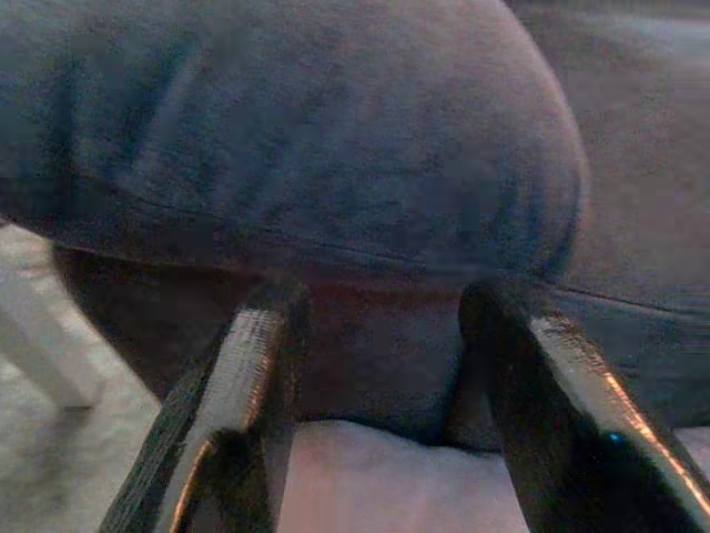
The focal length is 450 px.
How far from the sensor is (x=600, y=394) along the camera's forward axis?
0.060 m

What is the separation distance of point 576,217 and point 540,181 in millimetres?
28

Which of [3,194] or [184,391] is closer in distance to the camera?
[184,391]

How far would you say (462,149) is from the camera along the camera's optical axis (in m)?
0.147

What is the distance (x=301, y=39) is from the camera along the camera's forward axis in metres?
0.129

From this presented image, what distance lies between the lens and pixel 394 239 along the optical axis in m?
0.159

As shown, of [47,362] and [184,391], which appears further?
[47,362]

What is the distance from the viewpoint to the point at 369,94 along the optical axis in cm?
13.5

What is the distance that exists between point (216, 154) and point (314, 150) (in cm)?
2.9

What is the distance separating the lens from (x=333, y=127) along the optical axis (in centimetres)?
13.6

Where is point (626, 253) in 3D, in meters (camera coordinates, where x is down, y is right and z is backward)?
(-0.004, 0.154, -0.256)

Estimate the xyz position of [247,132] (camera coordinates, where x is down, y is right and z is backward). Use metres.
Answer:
(-0.038, -0.032, -0.132)

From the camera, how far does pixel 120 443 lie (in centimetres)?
59.2

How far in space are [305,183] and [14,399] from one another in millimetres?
716

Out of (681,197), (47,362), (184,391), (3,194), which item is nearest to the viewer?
(184,391)

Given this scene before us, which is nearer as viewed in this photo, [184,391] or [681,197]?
[184,391]

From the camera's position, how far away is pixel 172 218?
0.479ft

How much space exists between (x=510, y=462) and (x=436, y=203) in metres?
0.091

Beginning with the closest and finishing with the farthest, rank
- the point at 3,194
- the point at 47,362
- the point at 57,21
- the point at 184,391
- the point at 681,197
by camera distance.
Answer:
the point at 184,391
the point at 57,21
the point at 3,194
the point at 681,197
the point at 47,362

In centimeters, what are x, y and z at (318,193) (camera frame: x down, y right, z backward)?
(-2.2, -1.3, -14.4)

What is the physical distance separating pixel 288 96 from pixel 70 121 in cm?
6.0

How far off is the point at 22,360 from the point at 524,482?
62.8 cm

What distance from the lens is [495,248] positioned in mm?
171
